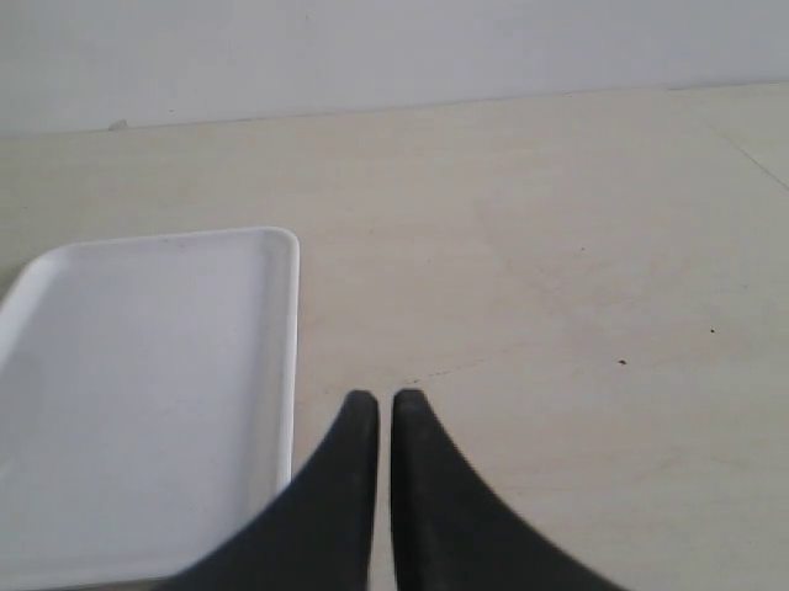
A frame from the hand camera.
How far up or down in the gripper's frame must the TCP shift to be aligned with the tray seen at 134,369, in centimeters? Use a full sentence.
The up/down move of the end effector in its own frame that lines it up with the tray seen at 134,369 is 10.8 centimeters down.
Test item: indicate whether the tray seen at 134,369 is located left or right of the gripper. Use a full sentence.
Relative to my fingers, the tray seen at 134,369 is on my left.
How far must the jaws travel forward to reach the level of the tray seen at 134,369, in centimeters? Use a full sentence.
Along the gripper's pointing direction, the tray seen at 134,369 lies ahead of the fingertips by 21.5 centimeters.
